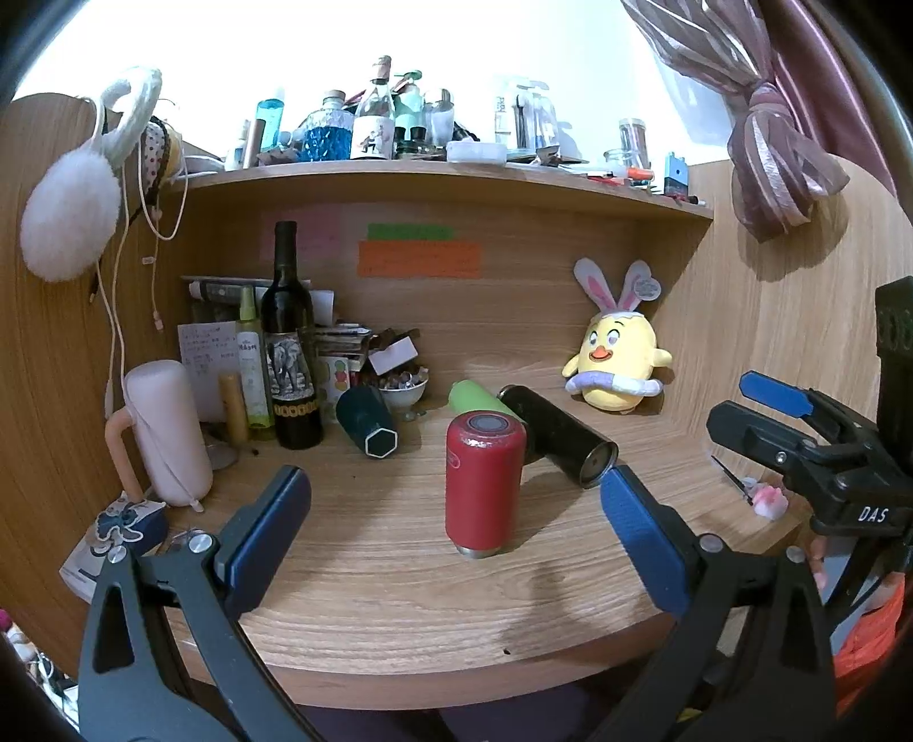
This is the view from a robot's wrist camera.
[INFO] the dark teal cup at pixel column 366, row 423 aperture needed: 64 millimeters
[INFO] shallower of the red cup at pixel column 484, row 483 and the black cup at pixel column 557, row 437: the red cup
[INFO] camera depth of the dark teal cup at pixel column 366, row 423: 419 millimeters
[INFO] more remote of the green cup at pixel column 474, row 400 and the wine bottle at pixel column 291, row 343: the green cup
